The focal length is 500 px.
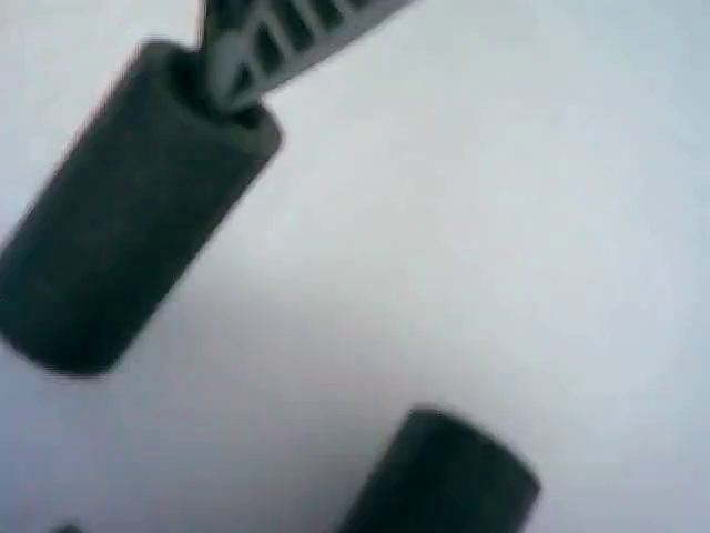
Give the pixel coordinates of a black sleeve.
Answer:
(122,212)

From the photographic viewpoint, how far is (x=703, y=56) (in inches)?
6.02
